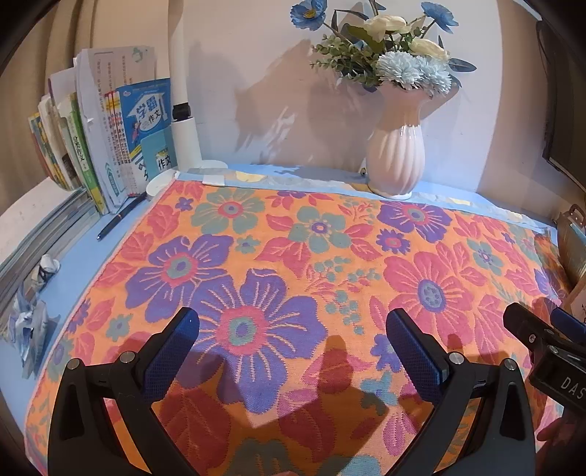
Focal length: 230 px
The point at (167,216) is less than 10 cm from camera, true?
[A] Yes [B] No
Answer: B
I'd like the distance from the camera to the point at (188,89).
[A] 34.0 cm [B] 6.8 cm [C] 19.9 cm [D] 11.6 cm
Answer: A
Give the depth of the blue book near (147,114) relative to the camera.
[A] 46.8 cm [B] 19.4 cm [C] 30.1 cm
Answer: C
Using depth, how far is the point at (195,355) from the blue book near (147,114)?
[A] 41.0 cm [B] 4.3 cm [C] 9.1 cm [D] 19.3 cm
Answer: A
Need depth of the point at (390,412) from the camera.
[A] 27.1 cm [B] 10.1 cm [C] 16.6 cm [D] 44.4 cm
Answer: B
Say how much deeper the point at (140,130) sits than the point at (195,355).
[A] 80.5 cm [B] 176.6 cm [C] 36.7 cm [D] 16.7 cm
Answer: D
